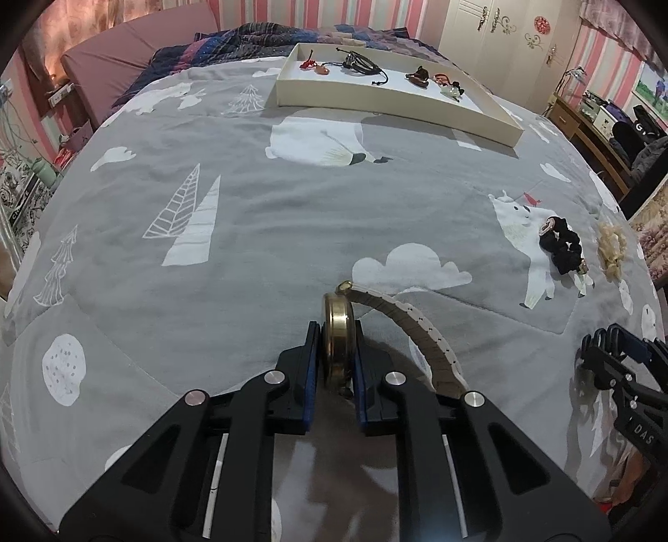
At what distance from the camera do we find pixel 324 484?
0.091 m

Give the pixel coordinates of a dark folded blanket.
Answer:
[250, 42]

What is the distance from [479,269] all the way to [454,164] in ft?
0.402

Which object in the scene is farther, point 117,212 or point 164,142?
point 164,142

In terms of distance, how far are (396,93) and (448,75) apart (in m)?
0.278

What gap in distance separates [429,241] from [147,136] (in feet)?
1.031

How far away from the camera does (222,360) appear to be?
0.118 meters

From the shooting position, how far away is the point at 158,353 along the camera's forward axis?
0.373 feet

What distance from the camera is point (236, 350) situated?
122 mm

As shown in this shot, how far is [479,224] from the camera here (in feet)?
0.602

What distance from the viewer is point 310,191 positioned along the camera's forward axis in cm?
18.1

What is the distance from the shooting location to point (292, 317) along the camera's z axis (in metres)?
0.135

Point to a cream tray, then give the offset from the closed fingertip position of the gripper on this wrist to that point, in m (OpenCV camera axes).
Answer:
(400, 109), offset (0.077, -0.215, 0.120)

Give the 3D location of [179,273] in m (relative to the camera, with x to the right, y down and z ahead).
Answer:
(-0.095, 0.005, 0.139)

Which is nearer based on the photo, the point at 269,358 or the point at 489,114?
the point at 269,358

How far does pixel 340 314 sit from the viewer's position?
96 mm

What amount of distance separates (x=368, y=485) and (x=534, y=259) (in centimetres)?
21.0

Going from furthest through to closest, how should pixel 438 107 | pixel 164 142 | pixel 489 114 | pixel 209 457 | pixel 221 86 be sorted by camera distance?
pixel 489 114 → pixel 221 86 → pixel 438 107 → pixel 164 142 → pixel 209 457

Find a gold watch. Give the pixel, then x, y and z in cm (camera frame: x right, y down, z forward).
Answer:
(339, 308), at (0.2, 1.6, 9.8)

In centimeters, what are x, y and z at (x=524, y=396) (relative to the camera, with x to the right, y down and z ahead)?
(12.4, 8.5, 11.7)
